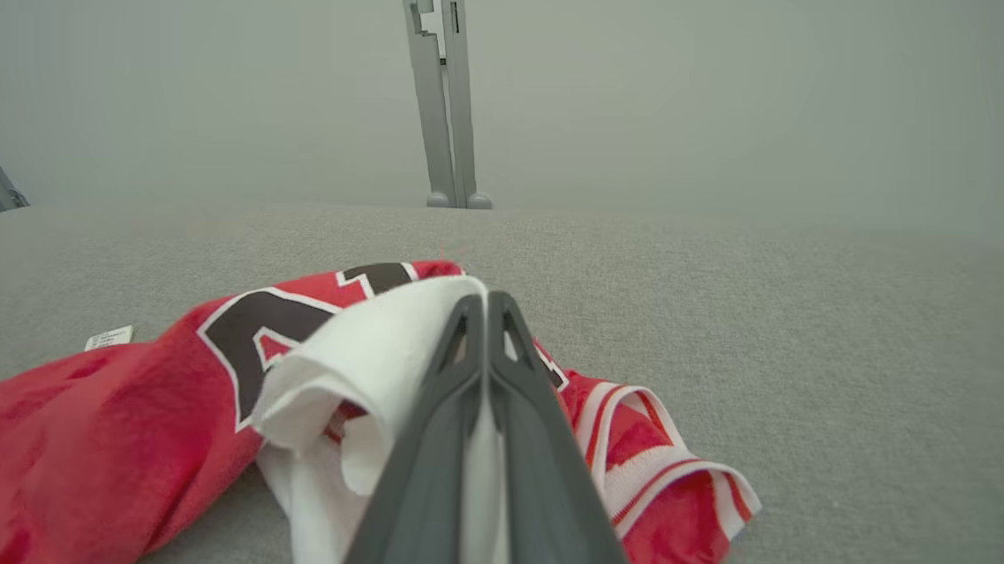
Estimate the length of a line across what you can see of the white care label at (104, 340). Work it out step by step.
Physical size ~ 2.7 cm
Edges: (86, 345), (131, 333)
Size in the image = sqrt((131 - 86)**2 + (345 - 333)**2) = 47 px
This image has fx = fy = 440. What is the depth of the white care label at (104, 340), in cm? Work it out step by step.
Distance from the camera = focal length * physical size / size in the image = 440 * 2.7 / 47 = 25.3 cm
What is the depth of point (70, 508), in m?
0.136
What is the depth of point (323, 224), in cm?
36.6
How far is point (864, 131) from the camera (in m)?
0.521
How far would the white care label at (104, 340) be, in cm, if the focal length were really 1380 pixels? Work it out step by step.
Distance from the camera = focal length * physical size / size in the image = 1380 * 2.7 / 47 = 79.3 cm
